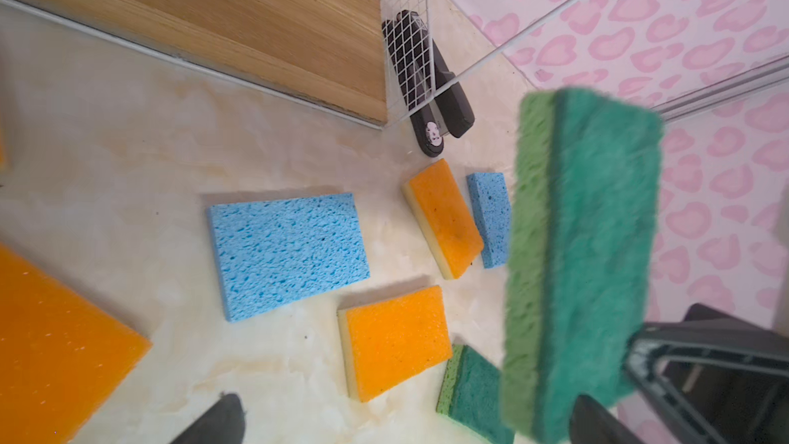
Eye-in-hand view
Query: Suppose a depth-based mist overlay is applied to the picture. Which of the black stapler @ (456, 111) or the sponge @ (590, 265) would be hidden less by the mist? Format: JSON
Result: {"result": "the sponge"}
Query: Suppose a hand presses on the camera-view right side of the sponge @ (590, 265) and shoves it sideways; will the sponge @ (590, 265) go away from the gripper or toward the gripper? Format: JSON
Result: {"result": "toward the gripper"}
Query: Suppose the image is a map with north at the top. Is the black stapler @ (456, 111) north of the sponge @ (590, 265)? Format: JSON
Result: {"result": "yes"}
